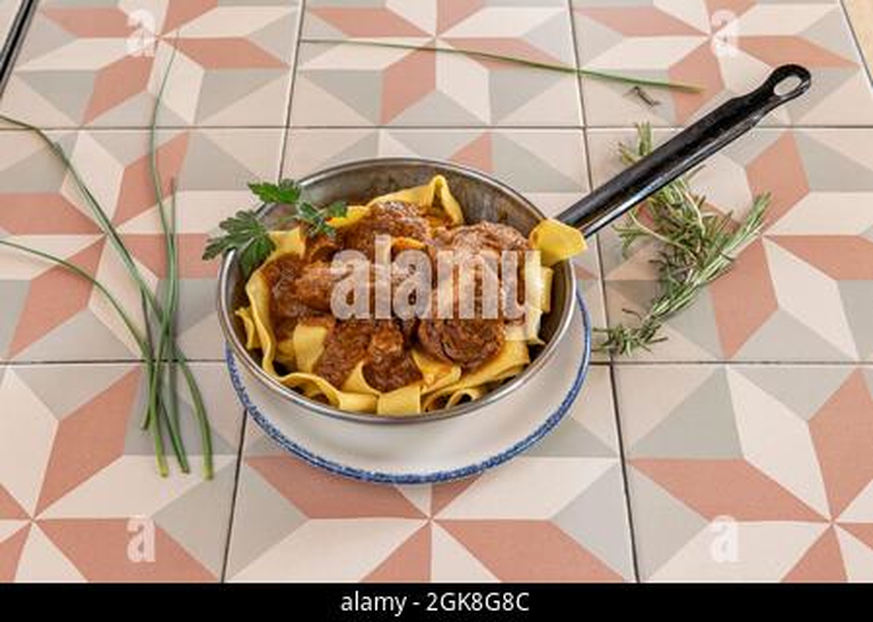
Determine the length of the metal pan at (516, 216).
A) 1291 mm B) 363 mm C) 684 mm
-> B) 363 mm
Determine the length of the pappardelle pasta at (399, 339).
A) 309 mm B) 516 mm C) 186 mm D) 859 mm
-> C) 186 mm
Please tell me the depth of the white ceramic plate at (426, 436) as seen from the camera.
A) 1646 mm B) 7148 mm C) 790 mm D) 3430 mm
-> C) 790 mm
